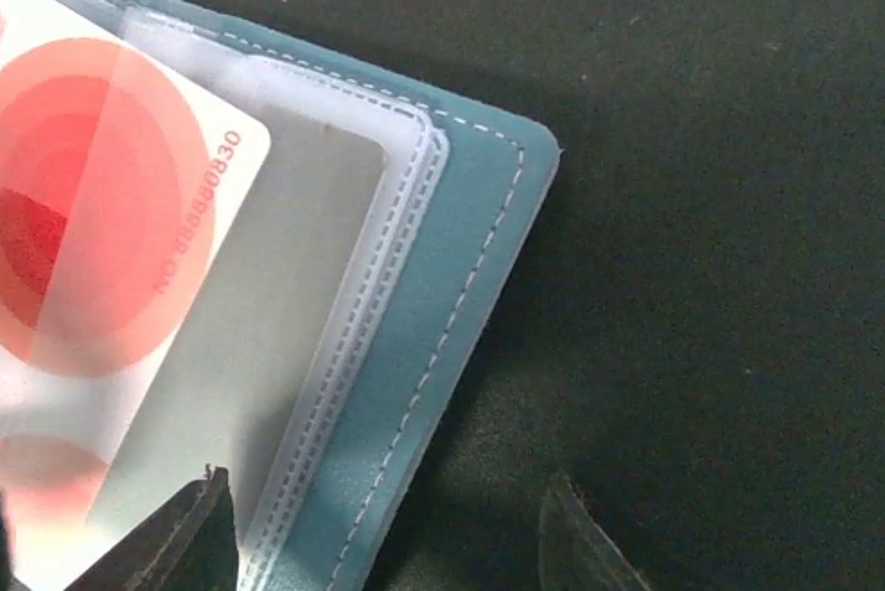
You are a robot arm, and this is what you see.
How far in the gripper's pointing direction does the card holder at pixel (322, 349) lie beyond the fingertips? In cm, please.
1.1 cm.
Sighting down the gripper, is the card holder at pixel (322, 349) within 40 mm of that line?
Yes
